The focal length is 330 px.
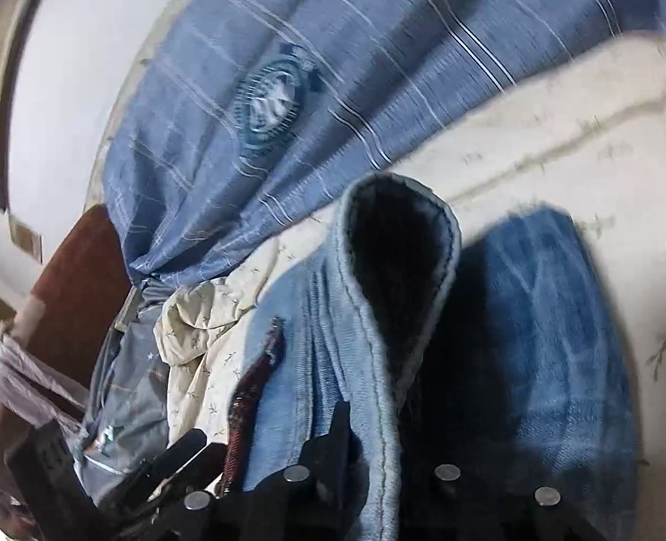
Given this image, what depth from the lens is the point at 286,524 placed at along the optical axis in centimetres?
5.5

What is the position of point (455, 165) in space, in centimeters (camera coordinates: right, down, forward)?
(10.0, -9.2, 25.4)

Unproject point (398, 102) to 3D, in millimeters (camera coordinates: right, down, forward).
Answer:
(65, -186, 320)

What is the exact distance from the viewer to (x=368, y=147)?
0.35 m

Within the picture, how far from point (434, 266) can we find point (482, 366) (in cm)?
4.6

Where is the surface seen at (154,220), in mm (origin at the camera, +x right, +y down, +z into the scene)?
(-365, -114, 596)

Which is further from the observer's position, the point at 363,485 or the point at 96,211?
the point at 96,211

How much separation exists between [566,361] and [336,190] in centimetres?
33.4

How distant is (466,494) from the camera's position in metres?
0.06

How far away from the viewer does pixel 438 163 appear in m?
0.28

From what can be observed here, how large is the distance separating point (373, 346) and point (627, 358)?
10.6 centimetres

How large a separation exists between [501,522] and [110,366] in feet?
2.53

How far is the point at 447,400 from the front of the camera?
121mm

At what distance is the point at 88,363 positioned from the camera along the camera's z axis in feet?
2.47

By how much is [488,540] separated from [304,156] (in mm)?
398

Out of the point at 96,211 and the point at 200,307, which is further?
the point at 96,211

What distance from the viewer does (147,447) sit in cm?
41.5

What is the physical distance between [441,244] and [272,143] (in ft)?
1.06

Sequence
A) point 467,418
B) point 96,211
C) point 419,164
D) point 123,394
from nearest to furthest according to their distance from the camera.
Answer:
point 467,418, point 419,164, point 123,394, point 96,211

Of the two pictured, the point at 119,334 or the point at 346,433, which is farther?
the point at 119,334

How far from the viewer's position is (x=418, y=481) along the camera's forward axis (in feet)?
0.23

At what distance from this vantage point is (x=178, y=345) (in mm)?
472

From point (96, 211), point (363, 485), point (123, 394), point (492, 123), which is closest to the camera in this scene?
point (363, 485)
